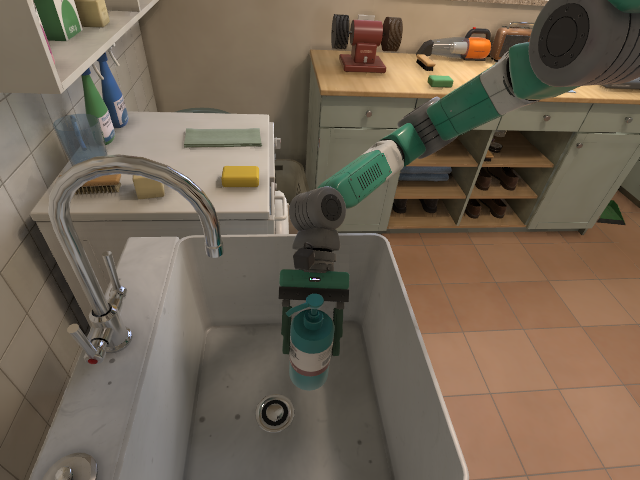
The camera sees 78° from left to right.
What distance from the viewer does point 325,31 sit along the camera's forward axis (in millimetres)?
2018

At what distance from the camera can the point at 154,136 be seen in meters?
1.264

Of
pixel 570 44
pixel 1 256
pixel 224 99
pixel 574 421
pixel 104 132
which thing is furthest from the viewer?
pixel 224 99

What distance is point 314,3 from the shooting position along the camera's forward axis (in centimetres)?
193.0

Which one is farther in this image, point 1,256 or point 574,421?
point 574,421

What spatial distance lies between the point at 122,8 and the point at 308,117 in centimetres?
119.7

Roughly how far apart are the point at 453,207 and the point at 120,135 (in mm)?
1778

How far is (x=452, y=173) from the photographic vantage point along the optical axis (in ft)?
7.596

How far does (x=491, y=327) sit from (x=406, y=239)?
2.228 feet

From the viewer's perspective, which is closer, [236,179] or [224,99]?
[236,179]

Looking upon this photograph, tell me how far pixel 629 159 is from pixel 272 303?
6.902 feet

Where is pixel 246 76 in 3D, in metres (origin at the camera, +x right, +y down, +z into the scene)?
(-0.398, -0.886, 2.126)

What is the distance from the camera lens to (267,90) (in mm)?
2186

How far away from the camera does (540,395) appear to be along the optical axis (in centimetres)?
159.5

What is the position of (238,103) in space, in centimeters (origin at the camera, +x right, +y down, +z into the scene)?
(-46.1, -77.2, 221.8)

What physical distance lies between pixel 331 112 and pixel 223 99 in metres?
0.784

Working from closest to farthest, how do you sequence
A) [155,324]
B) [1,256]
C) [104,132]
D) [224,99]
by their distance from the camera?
[155,324] → [1,256] → [104,132] → [224,99]

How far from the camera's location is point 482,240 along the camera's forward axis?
2.328m

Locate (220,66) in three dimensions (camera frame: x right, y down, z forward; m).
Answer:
(-0.528, -0.920, 2.079)

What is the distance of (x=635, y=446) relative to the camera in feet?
4.804

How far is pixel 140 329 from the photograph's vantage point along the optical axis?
70.1 cm

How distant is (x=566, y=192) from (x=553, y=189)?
0.094m

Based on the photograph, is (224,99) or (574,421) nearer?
(574,421)
